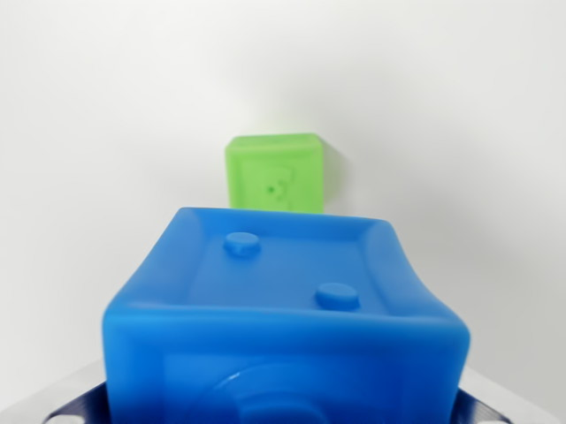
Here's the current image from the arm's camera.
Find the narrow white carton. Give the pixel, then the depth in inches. Can't see any narrow white carton
